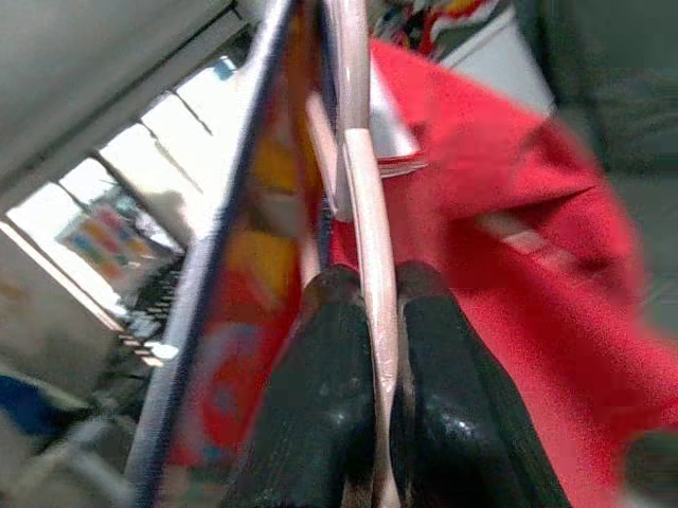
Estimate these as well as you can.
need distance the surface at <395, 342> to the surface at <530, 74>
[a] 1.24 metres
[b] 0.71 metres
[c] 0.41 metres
a
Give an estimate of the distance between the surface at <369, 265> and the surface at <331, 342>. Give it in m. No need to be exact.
0.02 metres
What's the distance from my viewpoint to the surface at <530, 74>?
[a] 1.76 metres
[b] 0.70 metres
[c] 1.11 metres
c
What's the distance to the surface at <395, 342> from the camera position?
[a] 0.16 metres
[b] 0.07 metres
b
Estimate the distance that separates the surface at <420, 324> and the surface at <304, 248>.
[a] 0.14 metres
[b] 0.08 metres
b
